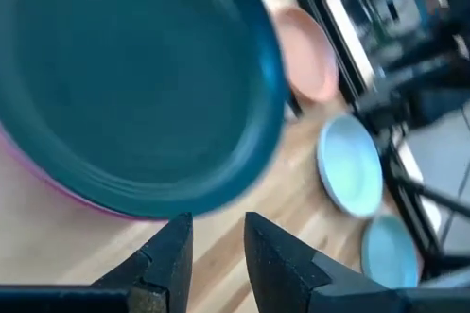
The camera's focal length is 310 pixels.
Determine if the end effector, advanced 0.19 meters along its pointing direction, would still be short of the smooth matte top plate near column 134, row 88. (yes/no)
=> No
What lateral offset do the fingertips have to make up to be aligned with the smooth matte top plate near column 134, row 88, in meters?
=> left by 0.046
